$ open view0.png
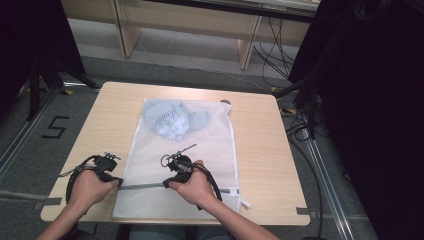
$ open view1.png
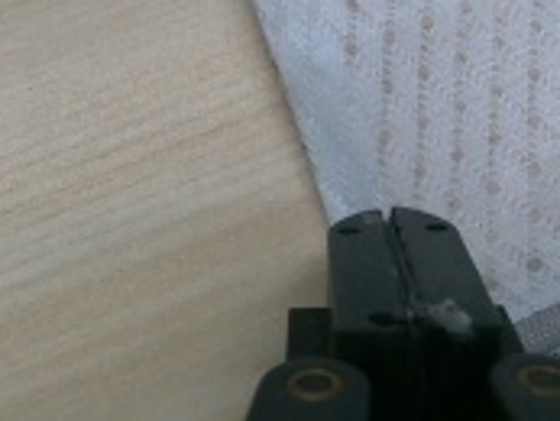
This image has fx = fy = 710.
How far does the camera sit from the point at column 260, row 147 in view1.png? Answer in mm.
The distance from the camera to the point at column 260, row 147 in view1.png comes out to 117 millimetres.
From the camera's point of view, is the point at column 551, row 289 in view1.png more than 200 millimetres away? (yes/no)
No
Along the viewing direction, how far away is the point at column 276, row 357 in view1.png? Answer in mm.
The depth at the point at column 276, row 357 in view1.png is 117 millimetres.
